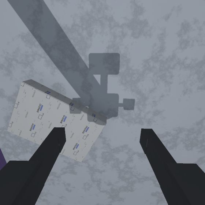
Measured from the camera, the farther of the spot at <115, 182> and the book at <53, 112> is the spot at <115, 182>.
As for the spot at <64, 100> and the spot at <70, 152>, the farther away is the spot at <70, 152>.
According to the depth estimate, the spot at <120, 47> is 22.6 centimetres from the camera.
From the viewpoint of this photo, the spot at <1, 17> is 21.4 centimetres away.
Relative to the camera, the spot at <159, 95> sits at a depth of 25.7 centimetres.
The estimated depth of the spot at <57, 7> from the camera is 20.6 centimetres.
